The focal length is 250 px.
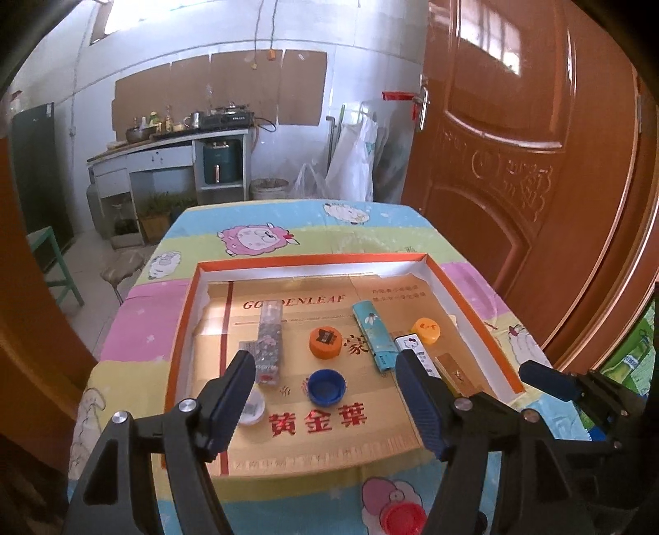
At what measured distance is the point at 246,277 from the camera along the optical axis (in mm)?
293

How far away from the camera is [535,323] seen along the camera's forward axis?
0.459 m

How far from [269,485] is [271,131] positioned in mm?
2016

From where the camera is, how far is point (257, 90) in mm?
1413

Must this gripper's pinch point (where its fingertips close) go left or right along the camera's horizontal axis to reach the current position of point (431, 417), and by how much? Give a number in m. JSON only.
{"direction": "right", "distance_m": 0.036}

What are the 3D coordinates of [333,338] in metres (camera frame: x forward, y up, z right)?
(0.224, -0.046, 0.005)

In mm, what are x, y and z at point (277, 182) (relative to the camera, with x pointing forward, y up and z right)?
(1782, 802, -377)

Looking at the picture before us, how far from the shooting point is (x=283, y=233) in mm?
408

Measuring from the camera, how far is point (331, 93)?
1544 mm

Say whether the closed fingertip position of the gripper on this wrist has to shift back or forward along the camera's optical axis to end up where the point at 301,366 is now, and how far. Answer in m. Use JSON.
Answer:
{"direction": "forward", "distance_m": 0.082}

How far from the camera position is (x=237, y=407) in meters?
0.087

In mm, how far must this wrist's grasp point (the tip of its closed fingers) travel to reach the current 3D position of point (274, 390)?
91

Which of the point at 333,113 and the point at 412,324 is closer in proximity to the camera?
the point at 412,324

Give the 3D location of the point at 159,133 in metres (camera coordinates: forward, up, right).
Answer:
(1.096, 0.959, -1.048)

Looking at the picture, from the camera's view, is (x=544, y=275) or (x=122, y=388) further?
(x=544, y=275)

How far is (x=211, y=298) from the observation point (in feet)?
0.875

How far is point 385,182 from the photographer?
1497 mm

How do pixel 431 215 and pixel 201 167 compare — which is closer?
pixel 431 215

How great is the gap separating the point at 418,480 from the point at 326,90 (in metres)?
2.166

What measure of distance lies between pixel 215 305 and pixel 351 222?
1.006 feet

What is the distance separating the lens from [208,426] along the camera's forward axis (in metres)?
0.064

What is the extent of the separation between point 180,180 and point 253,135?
627mm

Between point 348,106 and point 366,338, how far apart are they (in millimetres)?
2046

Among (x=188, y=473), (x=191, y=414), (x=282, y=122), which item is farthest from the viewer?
(x=282, y=122)

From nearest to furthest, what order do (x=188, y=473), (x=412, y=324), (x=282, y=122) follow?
1. (x=188, y=473)
2. (x=412, y=324)
3. (x=282, y=122)

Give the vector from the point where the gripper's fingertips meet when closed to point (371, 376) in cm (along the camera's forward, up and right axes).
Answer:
(8.1, -4.4, 3.9)

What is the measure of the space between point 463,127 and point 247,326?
0.824m
